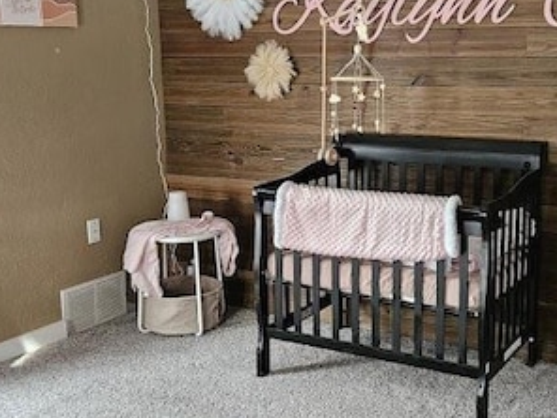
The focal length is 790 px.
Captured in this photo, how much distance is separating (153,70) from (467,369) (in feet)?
7.05

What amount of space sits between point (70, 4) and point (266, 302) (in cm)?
153

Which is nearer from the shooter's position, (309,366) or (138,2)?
(309,366)

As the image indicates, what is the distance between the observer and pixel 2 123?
3297mm

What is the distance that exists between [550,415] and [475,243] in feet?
2.09

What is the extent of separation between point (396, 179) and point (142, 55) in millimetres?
1404

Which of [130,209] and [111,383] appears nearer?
[111,383]

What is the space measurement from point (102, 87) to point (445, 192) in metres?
1.62

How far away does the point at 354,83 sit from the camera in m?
3.40

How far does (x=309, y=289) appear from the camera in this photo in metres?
3.07

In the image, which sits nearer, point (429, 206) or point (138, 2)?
point (429, 206)

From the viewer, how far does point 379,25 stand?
129 inches

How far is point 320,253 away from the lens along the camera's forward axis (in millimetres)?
2878

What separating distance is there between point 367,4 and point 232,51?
2.42 feet

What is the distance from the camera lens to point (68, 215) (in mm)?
3606

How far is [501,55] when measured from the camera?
119 inches

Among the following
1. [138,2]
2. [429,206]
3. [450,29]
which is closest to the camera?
[429,206]

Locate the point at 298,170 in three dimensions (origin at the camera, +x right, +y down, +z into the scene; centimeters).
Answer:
(9, -17, 350)

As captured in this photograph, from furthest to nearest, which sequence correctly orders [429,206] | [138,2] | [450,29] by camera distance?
[138,2] > [450,29] > [429,206]

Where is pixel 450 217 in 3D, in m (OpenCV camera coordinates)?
(0.57, 0.03, 2.59)

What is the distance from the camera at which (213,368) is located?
3220 millimetres

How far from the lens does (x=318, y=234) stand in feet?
9.39

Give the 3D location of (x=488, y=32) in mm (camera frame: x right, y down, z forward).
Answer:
(824, -692, 3029)
